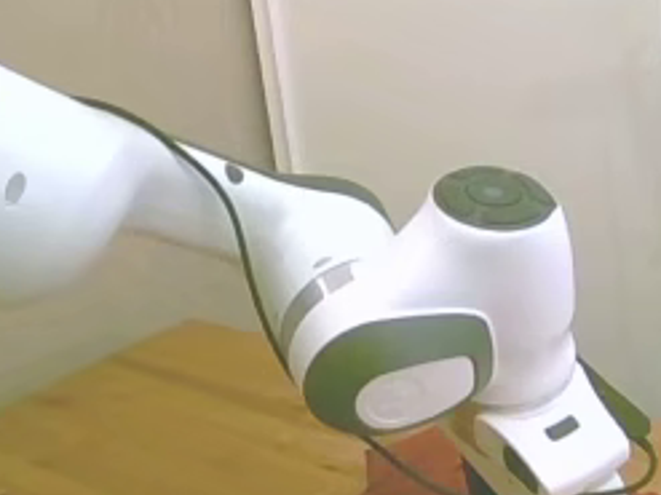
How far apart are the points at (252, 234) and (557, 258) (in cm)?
18.5
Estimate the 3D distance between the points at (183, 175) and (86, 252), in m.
0.13
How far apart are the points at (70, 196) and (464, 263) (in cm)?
21.8
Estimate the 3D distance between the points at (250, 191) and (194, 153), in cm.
4.4
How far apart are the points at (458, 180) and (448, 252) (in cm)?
4.8
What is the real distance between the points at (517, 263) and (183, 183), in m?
0.19
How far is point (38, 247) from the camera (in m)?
0.45
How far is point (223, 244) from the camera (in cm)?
63.7
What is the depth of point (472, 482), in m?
0.78
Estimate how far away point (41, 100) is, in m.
0.46
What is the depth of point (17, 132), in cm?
44.2
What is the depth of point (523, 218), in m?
0.57
